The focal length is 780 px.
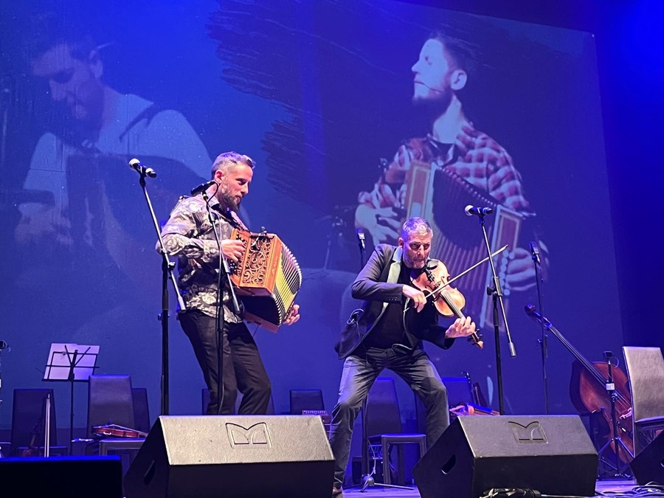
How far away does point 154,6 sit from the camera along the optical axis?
25.1ft

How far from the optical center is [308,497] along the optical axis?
325 cm

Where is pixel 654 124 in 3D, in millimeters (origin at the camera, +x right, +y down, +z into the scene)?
(3549, -1374, 8570)

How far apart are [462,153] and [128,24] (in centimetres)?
368

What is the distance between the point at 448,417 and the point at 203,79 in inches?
172

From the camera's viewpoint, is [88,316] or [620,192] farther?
[620,192]

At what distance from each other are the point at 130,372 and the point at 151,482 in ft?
13.7

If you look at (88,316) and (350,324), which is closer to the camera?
(350,324)

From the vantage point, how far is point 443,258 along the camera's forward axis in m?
8.16

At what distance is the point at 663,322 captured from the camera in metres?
8.29

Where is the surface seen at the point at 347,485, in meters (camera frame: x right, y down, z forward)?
(0.14, 2.16, 7.10)

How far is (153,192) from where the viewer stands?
24.2ft

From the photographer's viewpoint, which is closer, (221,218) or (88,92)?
(221,218)

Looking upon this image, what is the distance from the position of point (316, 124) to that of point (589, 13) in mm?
3735

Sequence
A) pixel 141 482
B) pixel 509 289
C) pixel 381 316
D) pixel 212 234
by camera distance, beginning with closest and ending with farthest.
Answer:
pixel 141 482
pixel 212 234
pixel 381 316
pixel 509 289

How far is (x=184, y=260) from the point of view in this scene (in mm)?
4195

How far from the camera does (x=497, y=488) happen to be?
3404 mm

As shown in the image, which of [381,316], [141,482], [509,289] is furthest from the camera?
[509,289]

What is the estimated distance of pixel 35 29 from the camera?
23.6 ft

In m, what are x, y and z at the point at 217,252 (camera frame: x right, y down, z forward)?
(-0.60, 0.02, 4.09)

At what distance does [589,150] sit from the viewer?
896cm

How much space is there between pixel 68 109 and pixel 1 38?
2.77 feet

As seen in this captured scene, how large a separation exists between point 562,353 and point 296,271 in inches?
193
